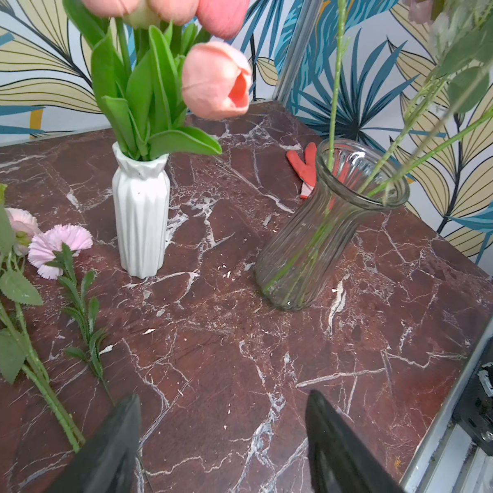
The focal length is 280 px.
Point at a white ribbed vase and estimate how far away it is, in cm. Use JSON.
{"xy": [141, 222], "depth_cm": 30.8}
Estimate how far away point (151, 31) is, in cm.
15.8
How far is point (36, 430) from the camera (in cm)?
27.3
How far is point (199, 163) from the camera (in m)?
0.580
